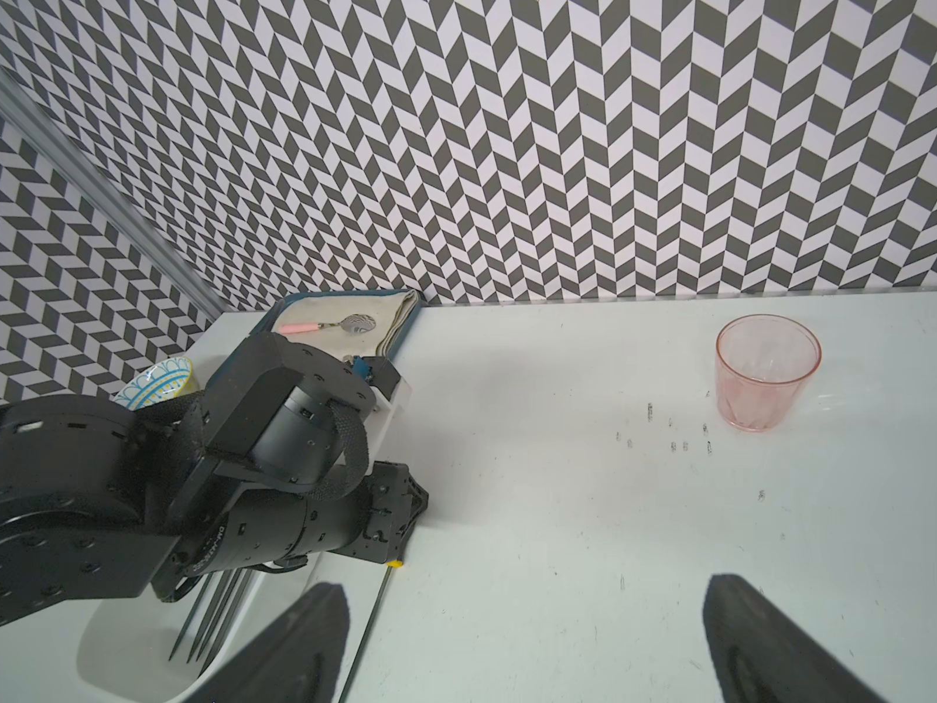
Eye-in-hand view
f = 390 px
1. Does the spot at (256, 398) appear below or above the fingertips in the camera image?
In the camera image, the spot at (256, 398) is above the fingertips.
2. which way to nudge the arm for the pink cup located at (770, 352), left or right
It's right for the pink cup located at (770, 352).
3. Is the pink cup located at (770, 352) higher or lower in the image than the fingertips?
In the image, the pink cup located at (770, 352) appears higher than the fingertips.
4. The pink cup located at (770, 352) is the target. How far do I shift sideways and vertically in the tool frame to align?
Move 23.7cm right and 5.8cm down.
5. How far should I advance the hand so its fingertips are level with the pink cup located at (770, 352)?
25.6cm from the fingertips.
